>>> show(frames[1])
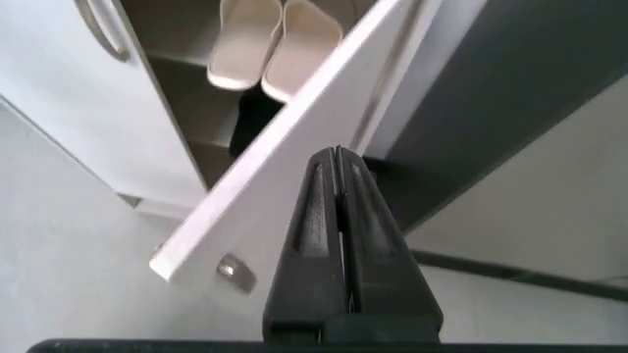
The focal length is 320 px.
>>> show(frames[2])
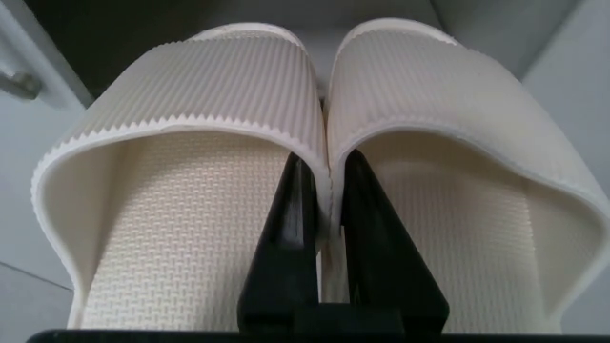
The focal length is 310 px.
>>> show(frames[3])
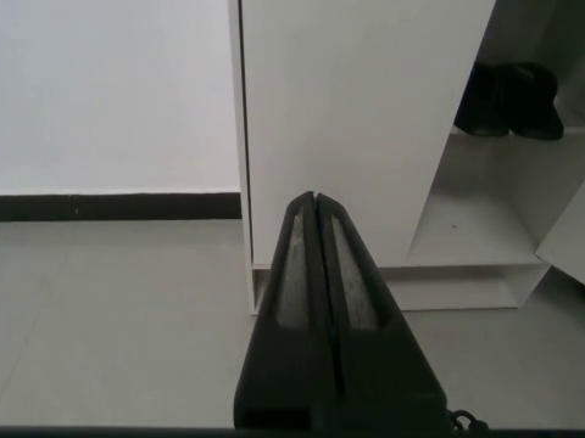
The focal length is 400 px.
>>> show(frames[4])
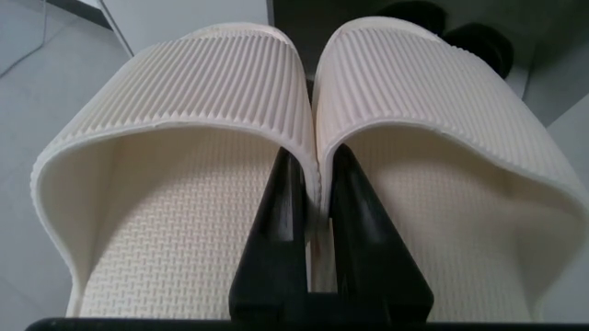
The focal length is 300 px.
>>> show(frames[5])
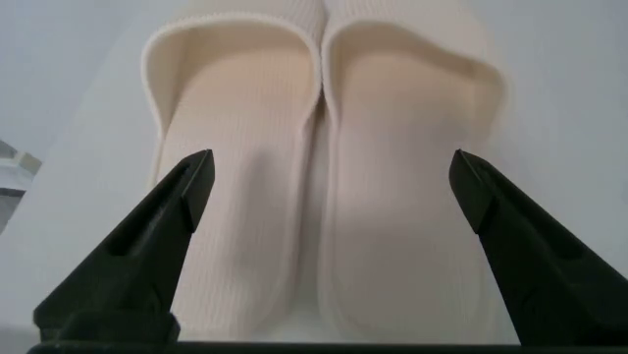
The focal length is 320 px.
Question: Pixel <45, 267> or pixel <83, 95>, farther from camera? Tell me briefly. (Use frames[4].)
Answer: Pixel <83, 95>, by depth.

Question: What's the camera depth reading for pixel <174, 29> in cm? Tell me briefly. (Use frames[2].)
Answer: Estimated at 35.3 centimetres.

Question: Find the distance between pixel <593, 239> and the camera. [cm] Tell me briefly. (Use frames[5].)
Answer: 15.4 centimetres from the camera.

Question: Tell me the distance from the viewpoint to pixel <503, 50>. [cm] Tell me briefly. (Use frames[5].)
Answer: It's about 21.9 centimetres away.

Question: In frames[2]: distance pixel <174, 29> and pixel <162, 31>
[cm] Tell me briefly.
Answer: Roughly 1.5 centimetres.

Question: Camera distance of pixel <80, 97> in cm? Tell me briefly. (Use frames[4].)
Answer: Maybe 89.9 centimetres.

